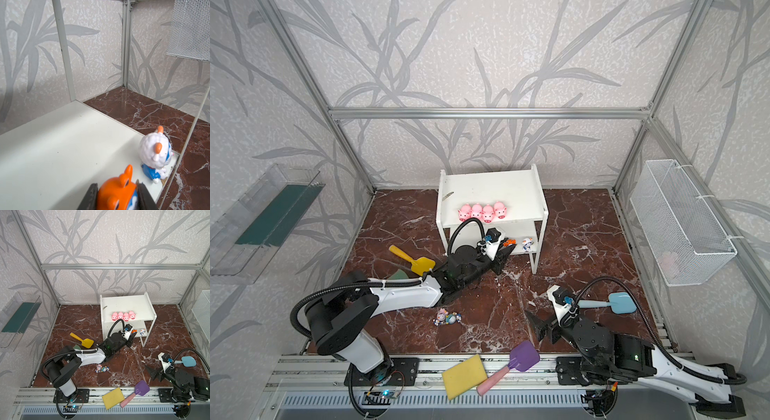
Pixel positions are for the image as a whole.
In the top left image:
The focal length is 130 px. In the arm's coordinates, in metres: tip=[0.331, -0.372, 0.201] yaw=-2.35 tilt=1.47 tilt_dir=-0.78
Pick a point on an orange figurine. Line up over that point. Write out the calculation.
Orange figurine: at (118, 202)
Going straight down, the gripper lands at: (117, 192)
Error right in the picture ~ 0.001 m
Error up in the picture ~ -0.015 m
Picture right, in the arm's axes = (cos(yaw), sin(yaw)) = (cos(-2.35), sin(-2.35)) = (-0.703, -0.711)
Picture up, in the arm's axes = (-sin(yaw), cos(yaw)) = (0.711, -0.703)
Move = error right * picture right + error up * picture up = 0.001 * (-0.703, -0.711) + (-0.015) * (0.711, -0.703) = (-0.011, 0.010) m
Target = tip + move = (0.331, -0.372) + (-0.011, 0.010) = (0.320, -0.362) m
Distance to move = sqrt((-0.011)**2 + 0.010**2) = 0.015 m
Lined up already (within 0.02 m)? 0.015 < 0.02, so yes
